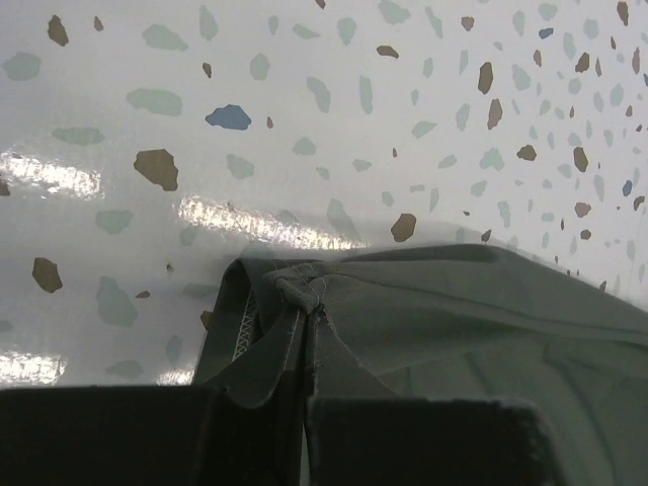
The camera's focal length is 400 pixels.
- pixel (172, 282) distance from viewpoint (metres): 0.170
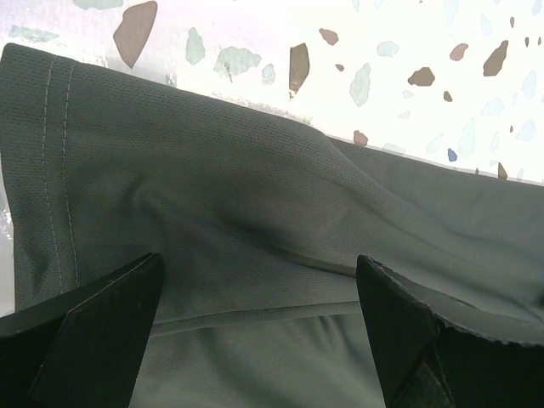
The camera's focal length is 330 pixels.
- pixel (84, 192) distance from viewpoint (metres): 0.132
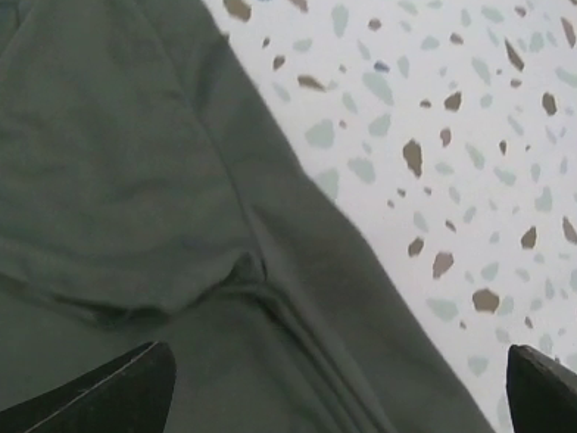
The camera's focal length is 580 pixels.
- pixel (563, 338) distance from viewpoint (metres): 0.359
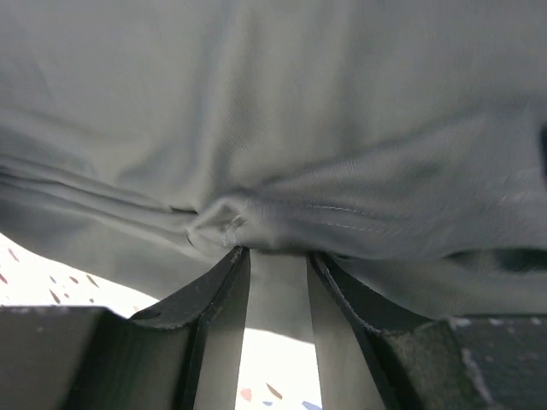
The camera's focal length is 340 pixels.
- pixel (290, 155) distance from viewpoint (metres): 0.145
